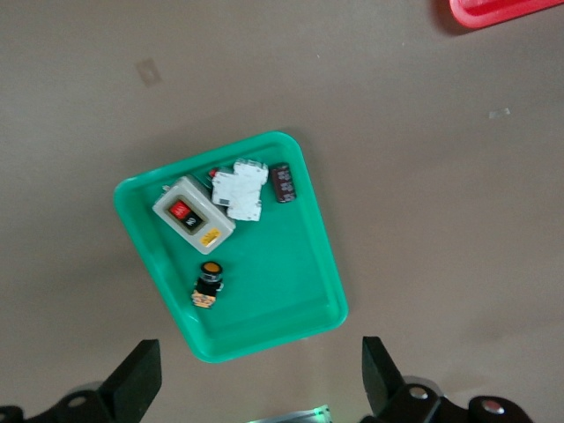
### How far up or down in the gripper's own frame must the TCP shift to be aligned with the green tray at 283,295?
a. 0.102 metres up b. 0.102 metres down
b.

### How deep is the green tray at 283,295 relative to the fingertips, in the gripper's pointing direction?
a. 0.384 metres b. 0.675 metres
a.

